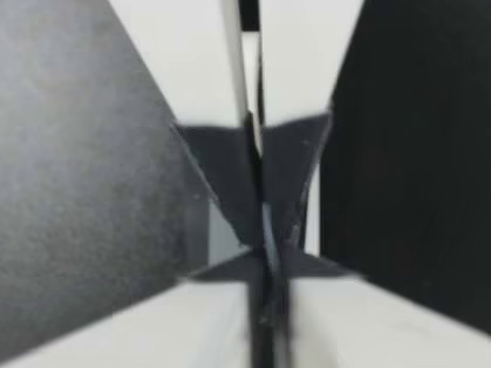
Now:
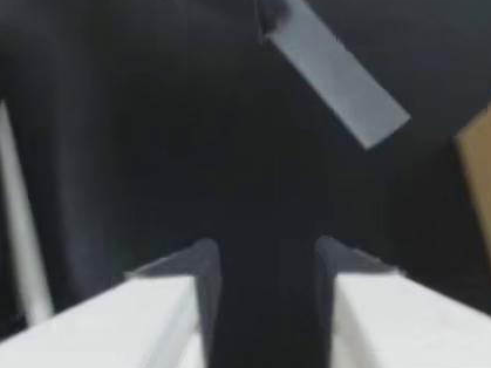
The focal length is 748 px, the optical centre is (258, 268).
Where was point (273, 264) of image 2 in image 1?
out of view
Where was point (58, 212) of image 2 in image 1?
[343, 185]
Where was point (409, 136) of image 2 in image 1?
out of view
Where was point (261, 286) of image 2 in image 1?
out of view
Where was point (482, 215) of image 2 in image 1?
out of view
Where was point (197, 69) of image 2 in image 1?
out of view
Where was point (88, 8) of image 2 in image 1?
out of view
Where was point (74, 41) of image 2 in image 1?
[415, 0]
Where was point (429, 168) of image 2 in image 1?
out of view
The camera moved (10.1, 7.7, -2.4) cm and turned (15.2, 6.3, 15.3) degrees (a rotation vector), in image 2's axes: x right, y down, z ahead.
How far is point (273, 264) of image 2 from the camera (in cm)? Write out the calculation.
Match in image 1: out of view, so can't triangulate
Depth by eye ≈ 37.0 cm
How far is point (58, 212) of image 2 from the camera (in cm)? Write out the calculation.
Match in image 1: (343, 185)
Lens distortion: small
Without the rotation = (343, 185) rotated by (-15.2, -6.3, -15.3) degrees = (263, 374)
Shift in x = 263 - 58 = 205 px
Pixels from centre = 263 - 258 = 5 px
Depth = (focal length * move right - pixels from centre * move ahead) / shift = (748 * 10.1 - 5 * (-2.4)) / 205 = (7554.8 - (-12)) / 205 = 7566.8 / 205 = 36.9 cm
